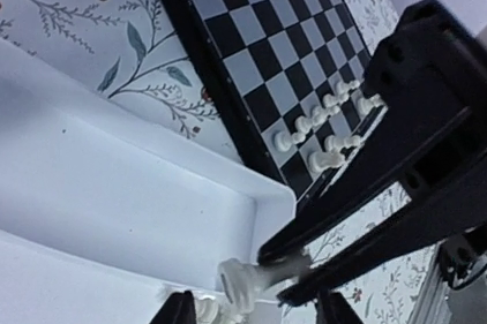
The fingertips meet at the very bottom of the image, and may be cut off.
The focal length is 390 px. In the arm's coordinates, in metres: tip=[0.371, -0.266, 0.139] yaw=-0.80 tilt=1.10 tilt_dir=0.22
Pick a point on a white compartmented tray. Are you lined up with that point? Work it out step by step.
White compartmented tray: pixel (121, 206)
Spot straight below the gripper: (72, 279)
Error right in the picture ≈ 0.027 m
Error up in the picture ≈ 0.045 m
Picture right, in the arm's axes = (cos(yaw), sin(yaw)) = (cos(-0.80), sin(-0.80)) = (0.697, -0.717)
Picture up, in the arm's axes = (-sin(yaw), cos(yaw)) = (0.717, 0.697)
Move = error right × picture right + error up × picture up = 0.027 × (0.697, -0.717) + 0.045 × (0.717, 0.697) = (0.051, 0.012) m
Target = tip + move = (0.371, -0.266) + (0.051, 0.012) = (0.422, -0.254) m
Length of the move = √(0.051² + 0.012²) = 0.052 m
Lined up (within 0.02 m)? 0.052 ≥ 0.02, so no
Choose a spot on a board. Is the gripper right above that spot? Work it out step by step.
Board: pixel (267, 29)
Spot straight below the gripper: (72, 279)
Error right in the picture ≈ 0.134 m
Error up in the picture ≈ 0.213 m
Picture right, in the arm's axes = (cos(yaw), sin(yaw)) = (cos(-0.80), sin(-0.80)) = (0.697, -0.717)
Picture up, in the arm's axes = (-sin(yaw), cos(yaw)) = (0.717, 0.697)
Move = error right × picture right + error up × picture up = 0.134 × (0.697, -0.717) + 0.213 × (0.717, 0.697) = (0.246, 0.052) m
Target = tip + move = (0.371, -0.266) + (0.246, 0.052) = (0.617, -0.214) m
Length of the move = √(0.246² + 0.052²) = 0.251 m
Lined up (within 0.02 m)? 0.251 ≥ 0.02, so no
